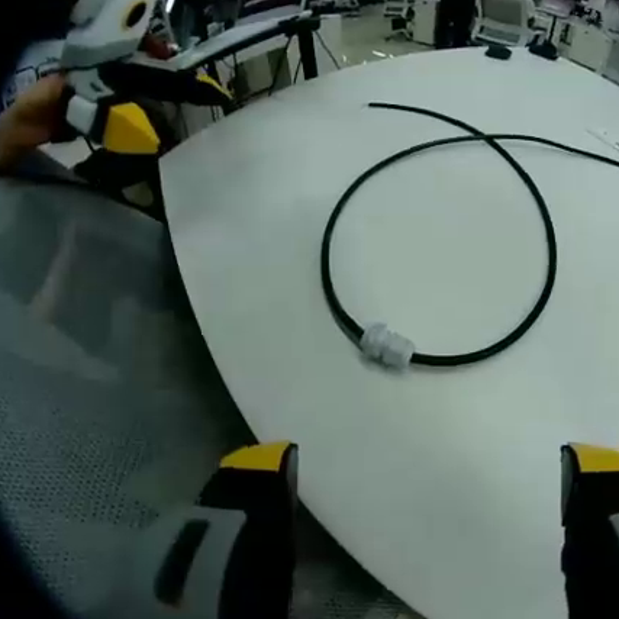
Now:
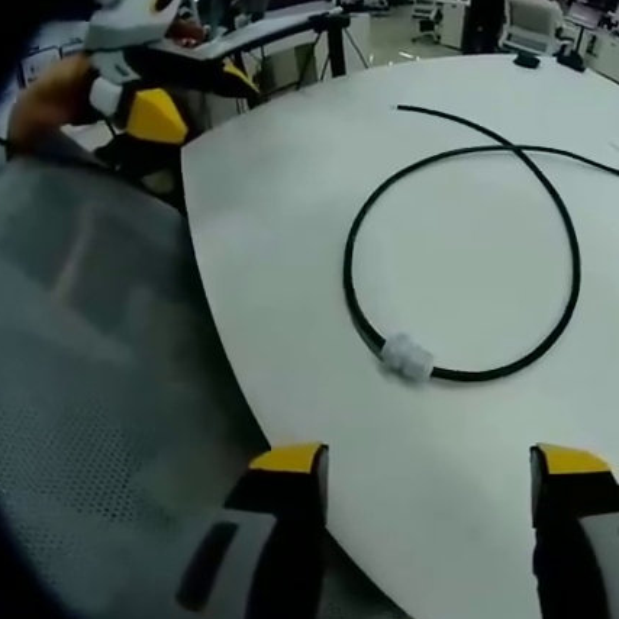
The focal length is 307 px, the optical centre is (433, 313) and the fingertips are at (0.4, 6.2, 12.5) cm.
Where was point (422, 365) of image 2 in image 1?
[401, 352]
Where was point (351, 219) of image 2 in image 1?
[327, 216]
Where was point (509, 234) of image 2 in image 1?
[483, 221]
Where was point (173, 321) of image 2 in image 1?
[158, 329]
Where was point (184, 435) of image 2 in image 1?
[174, 440]
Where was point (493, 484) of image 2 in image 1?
[482, 468]
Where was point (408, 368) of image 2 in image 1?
[387, 356]
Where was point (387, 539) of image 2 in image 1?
[378, 531]
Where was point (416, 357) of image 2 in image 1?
[395, 345]
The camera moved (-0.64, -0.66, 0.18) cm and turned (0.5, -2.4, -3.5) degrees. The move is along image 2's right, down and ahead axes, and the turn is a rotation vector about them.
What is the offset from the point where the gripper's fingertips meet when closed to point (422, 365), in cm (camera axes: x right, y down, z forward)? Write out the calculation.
Match in image 1: (401, 352)
Lens distortion: small
Corrected for the turn = (401, 352) rotated by (-0.5, 2.4, 3.5) degrees = (412, 353)
Parallax in y = 353 - 365 = -12 px
Pixels from centre = 353 - 313 = 40 px
Depth = (focal length * move down - pixels from centre * move ahead) / parallax = (307 * (-0.66) - 40 * 0.18) / (-12) = (-202.62 - 7.2) / (-12) = -209.82 / (-12) = 17.5 cm
Right of the camera = (x - centre x) * depth / focal length = (422 - 433) * 17.5 / 307 = -0.6 cm
Down from the camera = (y - centre y) * depth / focal length = (365 - 313) * 17.5 / 307 = 3.0 cm
Offset = (right, down, depth) - fingertips = (-0.6, 3.0, 17.5) - (0.4, 6.2, 12.5) = (-1.0, -3.2, 5.0) cm
If I closed now, would that point be between the fingertips? no
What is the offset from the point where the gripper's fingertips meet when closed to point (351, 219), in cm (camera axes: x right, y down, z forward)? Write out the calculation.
Match in image 1: (327, 216)
Lens distortion: small
Corrected for the turn = (327, 216) rotated by (-0.5, 2.4, 3.5) degrees = (347, 214)
Parallax in y = 214 - 219 = -5 px, too small to triangulate
Estimated depth ≈ 25.3 cm
Right of the camera ≈ -7.2 cm
Down from the camera ≈ -8.2 cm
Offset = (right, down, depth) - fingertips = (-7.2, -8.2, 25.3) - (0.4, 6.2, 12.5) = (-7.6, -14.4, 12.8) cm
If I closed now, would that point be between the fingertips? no
